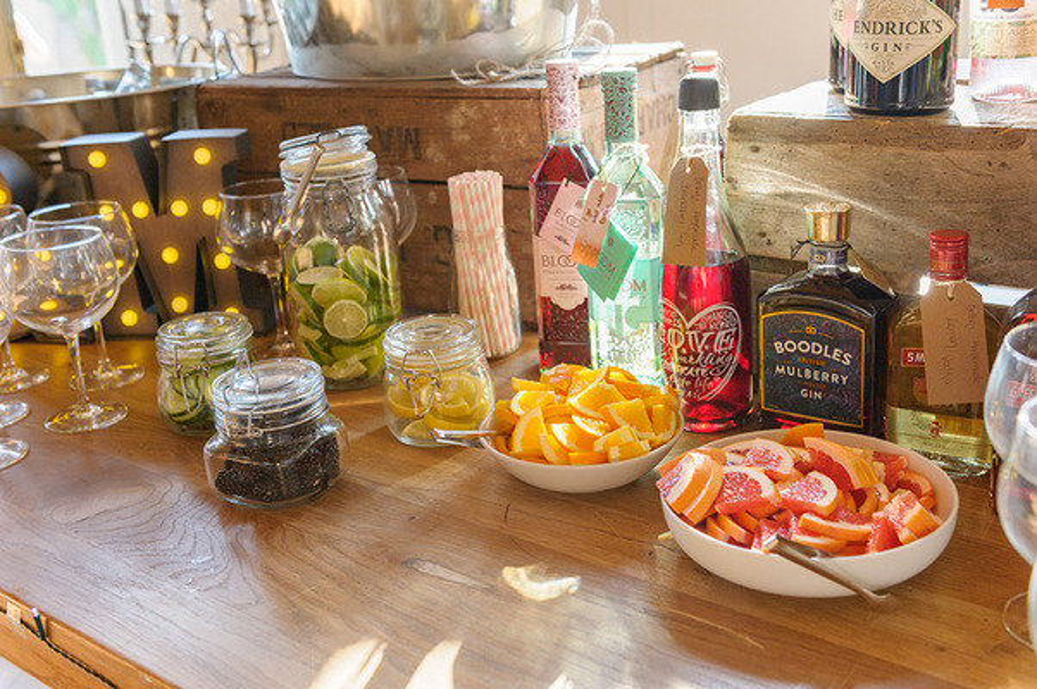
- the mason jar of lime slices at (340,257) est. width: 0.1 meters.
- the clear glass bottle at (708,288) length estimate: 0.3 meters.
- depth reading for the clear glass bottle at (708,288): 1.4 meters.
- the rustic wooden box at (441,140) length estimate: 0.5 meters.
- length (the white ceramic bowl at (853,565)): 0.2 meters.
